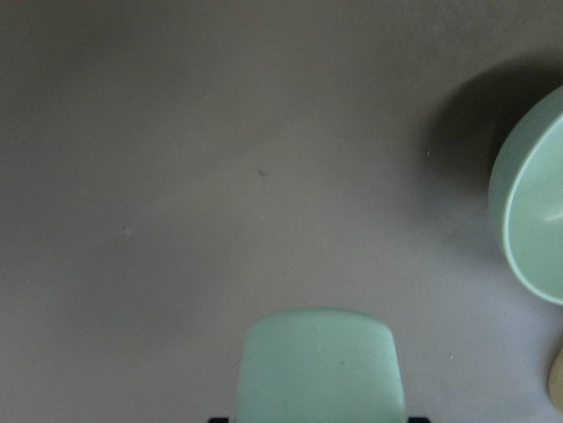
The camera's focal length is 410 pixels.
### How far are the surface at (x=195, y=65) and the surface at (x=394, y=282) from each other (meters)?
~0.196 m

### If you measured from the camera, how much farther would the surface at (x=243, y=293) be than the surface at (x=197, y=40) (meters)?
~0.077 m

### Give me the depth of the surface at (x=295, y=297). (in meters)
~0.294 m

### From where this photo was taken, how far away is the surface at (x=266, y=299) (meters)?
~0.293 m

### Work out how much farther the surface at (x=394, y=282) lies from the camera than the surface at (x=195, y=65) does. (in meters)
~0.074 m

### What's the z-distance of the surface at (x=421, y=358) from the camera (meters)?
~0.329 m

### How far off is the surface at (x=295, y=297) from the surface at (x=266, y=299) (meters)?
~0.020 m

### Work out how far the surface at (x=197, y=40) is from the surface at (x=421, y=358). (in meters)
~0.286 m

